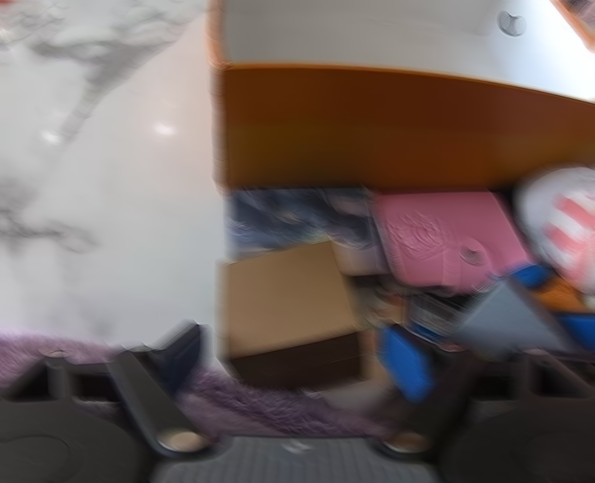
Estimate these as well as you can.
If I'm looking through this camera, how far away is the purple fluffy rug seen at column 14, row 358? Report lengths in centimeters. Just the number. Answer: 11.3
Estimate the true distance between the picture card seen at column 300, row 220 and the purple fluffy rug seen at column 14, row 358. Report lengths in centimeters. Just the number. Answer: 16.2
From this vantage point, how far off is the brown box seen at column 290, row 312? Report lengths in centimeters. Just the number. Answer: 15.7
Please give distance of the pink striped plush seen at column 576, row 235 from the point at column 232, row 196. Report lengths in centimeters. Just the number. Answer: 20.5
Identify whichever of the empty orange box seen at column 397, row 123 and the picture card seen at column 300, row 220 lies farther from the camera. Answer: picture card
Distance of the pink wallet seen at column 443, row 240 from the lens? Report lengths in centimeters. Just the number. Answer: 21.9
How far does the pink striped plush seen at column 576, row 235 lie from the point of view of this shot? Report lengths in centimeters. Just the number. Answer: 17.9
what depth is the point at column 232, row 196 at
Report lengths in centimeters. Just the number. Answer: 21.6
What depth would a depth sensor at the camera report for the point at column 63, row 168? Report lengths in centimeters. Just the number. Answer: 23.5
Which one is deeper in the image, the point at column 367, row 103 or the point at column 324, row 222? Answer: point at column 324, row 222
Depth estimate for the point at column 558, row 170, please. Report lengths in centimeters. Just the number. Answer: 21.8
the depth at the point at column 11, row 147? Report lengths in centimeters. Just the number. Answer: 23.6
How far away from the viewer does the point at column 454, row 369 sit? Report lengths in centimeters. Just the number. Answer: 8.6
